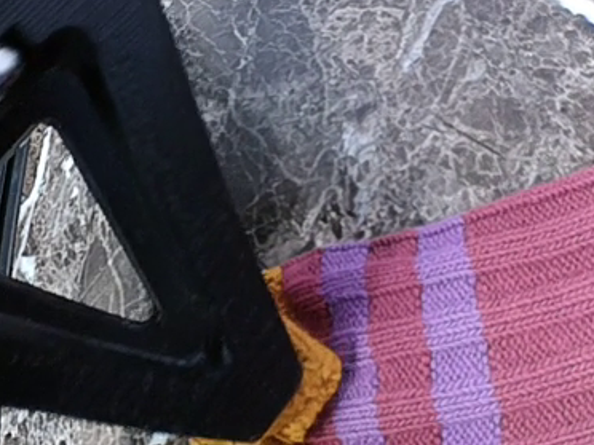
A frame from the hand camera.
Distance from camera to the point at column 476, row 35: does it exceed 0.2m?
=> No.
please estimate depth for the point at column 532, row 254
[metres] Just the number.
=> 0.085
For this photo, is the point at column 19, row 216 or the point at column 345, row 385 closer to the camera?
=> point at column 345, row 385
Please tell me the depth of the point at column 575, row 343 as seen from the camera. [metres] Just the number.
=> 0.076
What's the depth to the point at column 577, row 299 (metres)? Just the number.
=> 0.078
